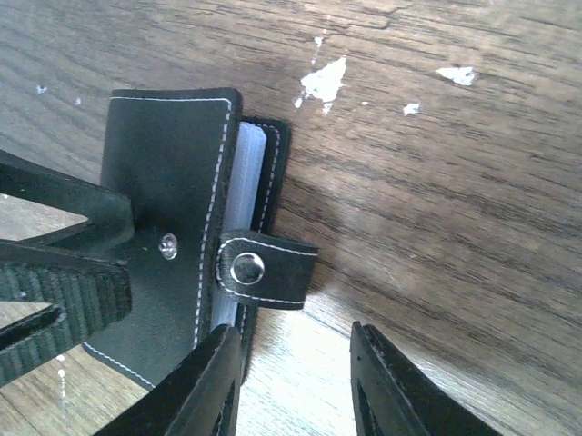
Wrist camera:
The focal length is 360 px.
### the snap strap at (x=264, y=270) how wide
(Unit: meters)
0.030 m.

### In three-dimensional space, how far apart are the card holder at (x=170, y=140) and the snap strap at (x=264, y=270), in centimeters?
5.2 cm.

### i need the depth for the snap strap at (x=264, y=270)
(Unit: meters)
0.107 m.

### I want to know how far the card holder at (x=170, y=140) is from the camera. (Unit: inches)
4.5 in.

